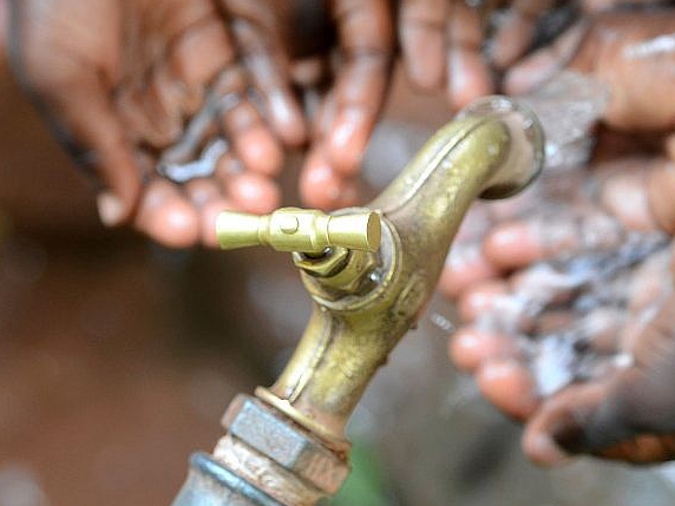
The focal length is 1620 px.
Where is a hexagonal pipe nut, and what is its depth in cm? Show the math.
Location: (284, 444)
Edge pixels: (229, 406), (342, 481)
Size in the image = √((342 − 229)² + (481 − 406)²) = 136 px
Actual size ≈ 2.9 cm
Distance from the camera = focal length × actual size ÷ size in the image = 1620 × 2.9 ÷ 136 = 34.5 cm
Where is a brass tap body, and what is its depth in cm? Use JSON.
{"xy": [355, 307], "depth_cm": 36.5}
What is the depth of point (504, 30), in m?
0.520
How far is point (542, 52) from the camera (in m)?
0.511
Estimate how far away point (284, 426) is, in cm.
35.3
